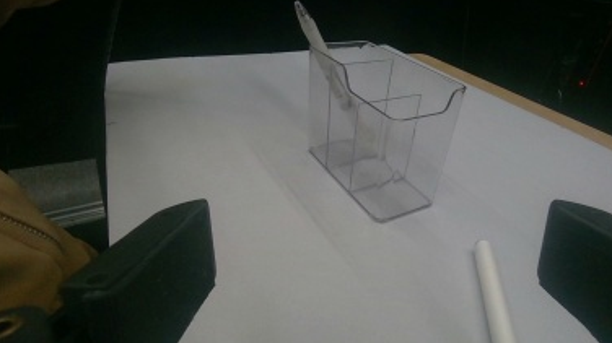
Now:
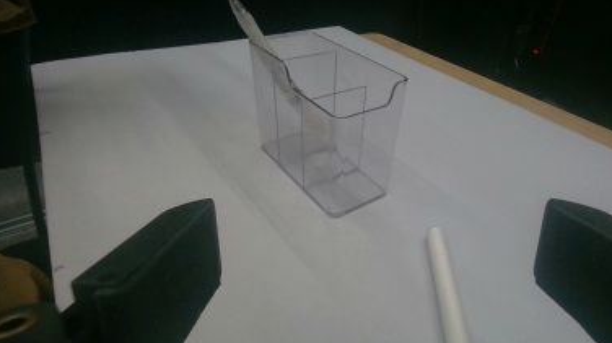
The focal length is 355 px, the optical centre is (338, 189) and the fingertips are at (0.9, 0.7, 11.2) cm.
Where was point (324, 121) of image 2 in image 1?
[374, 128]
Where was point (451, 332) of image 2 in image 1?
out of view
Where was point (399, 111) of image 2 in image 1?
[454, 121]
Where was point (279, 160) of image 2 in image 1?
[326, 163]
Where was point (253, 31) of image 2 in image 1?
[314, 36]
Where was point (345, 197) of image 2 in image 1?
[391, 204]
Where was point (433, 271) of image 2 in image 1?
[481, 283]
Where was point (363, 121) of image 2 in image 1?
[414, 130]
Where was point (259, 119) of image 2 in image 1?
[310, 125]
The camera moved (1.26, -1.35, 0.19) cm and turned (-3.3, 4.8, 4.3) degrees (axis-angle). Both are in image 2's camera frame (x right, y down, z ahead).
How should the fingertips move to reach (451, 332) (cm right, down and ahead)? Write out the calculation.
Same point in image 1: out of view, so can't triangulate
Depth by eye ≈ 19.8 cm
Right of the camera = (x - centre x) · depth / focal length = (451 - 338) · 19.8 / 355 = 6.3 cm
Down from the camera = (y - centre y) · depth / focal length = (332 - 189) · 19.8 / 355 = 8.0 cm
From the fingertips = (right, down, depth) - fingertips = (6.3, 8.0, 19.8) - (0.9, 0.7, 11.2) = (5.4, 7.3, 8.6) cm
Between the fingers? no
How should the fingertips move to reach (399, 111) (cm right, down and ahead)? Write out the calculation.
Same point in image 1: (454, 121)
Lens distortion: small
Without the rotation = (454, 121) rotated by (3.3, -4.8, -4.3) degrees = (417, 94)
Parallax in x = 417 - 399 = 18 px
Pixels from centre = 417 - 338 = 79 px
Depth = (focal length · move right - pixels from centre · move ahead) / parallax = (355 · 1.26 - 79 · 0.19) / 18 = (447.3 - 15.01) / 18 = 432.29 / 18 = 24.0 cm
Right of the camera = (x - centre x) · depth / focal length = (399 - 338) · 24.0 / 355 = 4.1 cm
Down from the camera = (y - centre y) · depth / focal length = (111 - 189) · 24.0 / 355 = -5.3 cm
From the fingertips = (right, down, depth) - fingertips = (4.1, -5.3, 24.0) - (0.9, 0.7, 11.2) = (3.2, -6.0, 12.8) cm
Between the fingers? no
